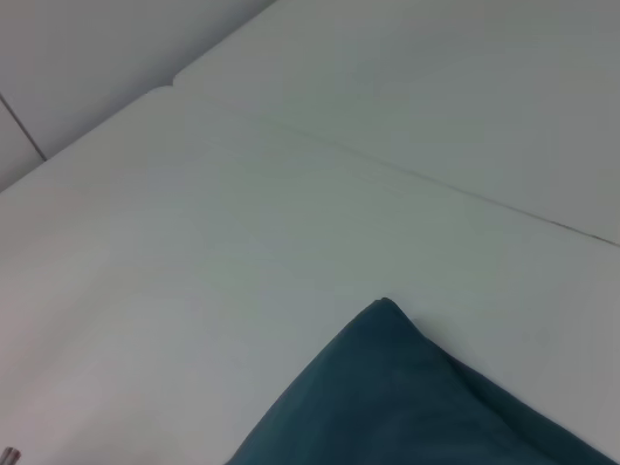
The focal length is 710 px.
1. Depth of the point at (33, 288) from the viewer? I need it in cm. Return JSON.
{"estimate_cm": 66.3}
2. which is nearer, the point at (459, 424) or the point at (576, 259)
Return JSON.
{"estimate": "point at (459, 424)"}
3. What's farther from the viewpoint: the point at (429, 200) or the point at (201, 180)? Return JSON.
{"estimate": "point at (201, 180)"}
4. What is the depth value of the point at (171, 463)? I need it in cm. Return JSON.
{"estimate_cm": 46.9}
5. Tell me the distance from the camera to the point at (610, 373). I need it in cm. Return JSON.
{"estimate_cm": 40.3}
6. Roughly how far is the point at (459, 424) from the point at (576, 259) in the actual scene? I need it in cm. Return JSON.
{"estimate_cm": 14.6}
